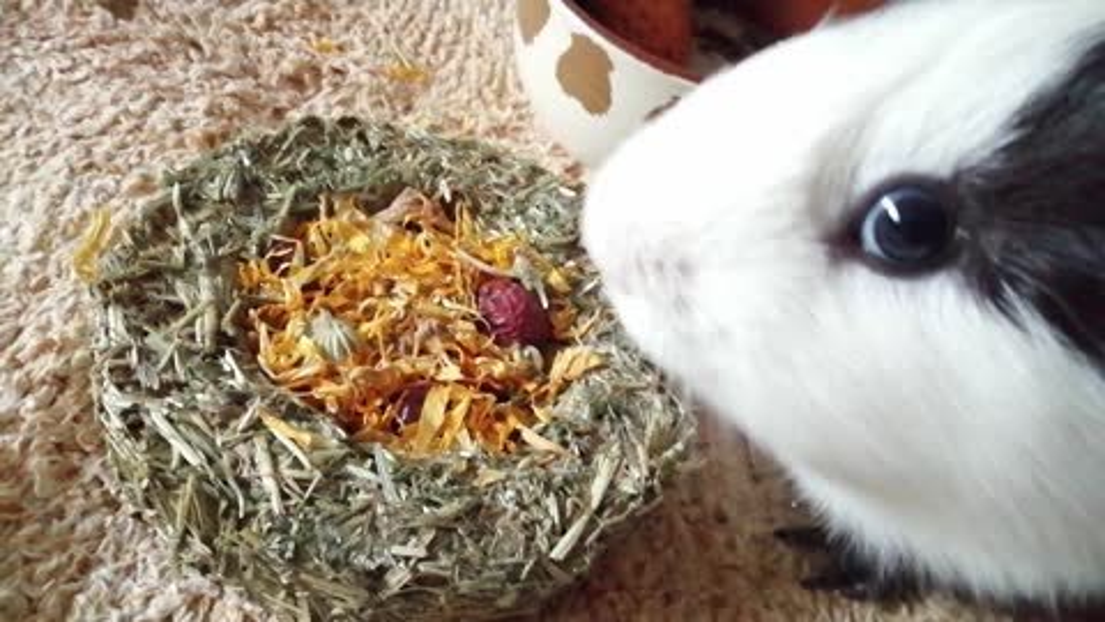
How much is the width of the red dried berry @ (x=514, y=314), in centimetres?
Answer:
1.0 cm, roughly.
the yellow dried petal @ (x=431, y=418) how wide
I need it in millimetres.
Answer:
The yellow dried petal @ (x=431, y=418): about 4 mm.
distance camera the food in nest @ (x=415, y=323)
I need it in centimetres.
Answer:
Around 40.7 cm.
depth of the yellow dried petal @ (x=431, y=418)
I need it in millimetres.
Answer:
The yellow dried petal @ (x=431, y=418) sits about 394 mm away.
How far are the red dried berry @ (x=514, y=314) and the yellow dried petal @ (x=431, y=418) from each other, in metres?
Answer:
That's roughly 0.027 m.
